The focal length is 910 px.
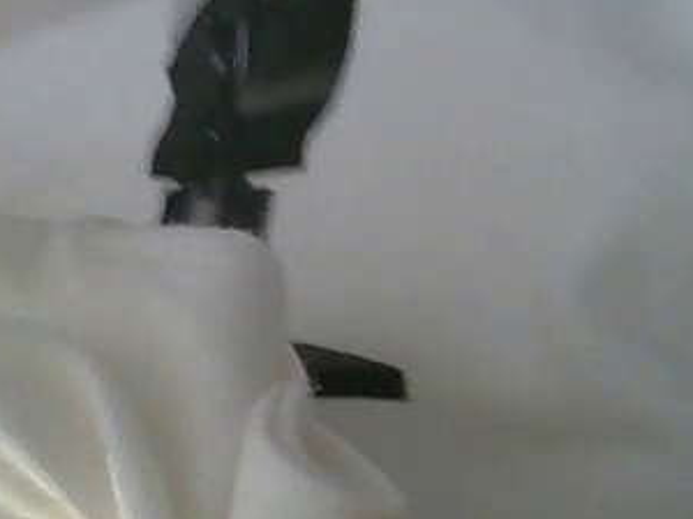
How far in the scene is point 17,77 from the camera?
0.971ft

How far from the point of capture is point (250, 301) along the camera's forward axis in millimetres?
88

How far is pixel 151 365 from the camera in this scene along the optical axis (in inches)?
3.39

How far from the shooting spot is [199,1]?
24.3 centimetres

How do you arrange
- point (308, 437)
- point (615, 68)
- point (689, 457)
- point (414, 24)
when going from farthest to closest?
point (414, 24) > point (615, 68) > point (689, 457) > point (308, 437)

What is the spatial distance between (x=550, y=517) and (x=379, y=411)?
0.131ft

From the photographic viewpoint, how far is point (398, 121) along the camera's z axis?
19.4 cm

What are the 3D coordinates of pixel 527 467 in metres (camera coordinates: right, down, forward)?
(0.031, 0.037, 0.161)

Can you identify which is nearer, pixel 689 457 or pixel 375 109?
pixel 689 457

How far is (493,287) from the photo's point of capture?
0.17 metres

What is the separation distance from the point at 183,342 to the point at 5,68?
24.8 cm

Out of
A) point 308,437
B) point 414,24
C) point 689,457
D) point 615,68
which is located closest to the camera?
point 308,437

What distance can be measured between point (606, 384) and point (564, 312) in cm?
1.4

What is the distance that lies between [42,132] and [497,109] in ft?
0.52

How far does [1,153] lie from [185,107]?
0.09 metres

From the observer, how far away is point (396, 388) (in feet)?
0.59

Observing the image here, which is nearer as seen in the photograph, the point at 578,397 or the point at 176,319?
the point at 176,319

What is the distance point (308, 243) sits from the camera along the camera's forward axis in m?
0.20

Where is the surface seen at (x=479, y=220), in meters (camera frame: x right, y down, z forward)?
(0.024, -0.007, 0.177)

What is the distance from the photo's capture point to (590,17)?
17.3 centimetres

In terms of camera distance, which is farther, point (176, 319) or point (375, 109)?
point (375, 109)

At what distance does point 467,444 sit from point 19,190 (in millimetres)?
176

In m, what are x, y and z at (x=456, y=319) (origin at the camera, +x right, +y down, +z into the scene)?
(0.020, 0.012, 0.176)
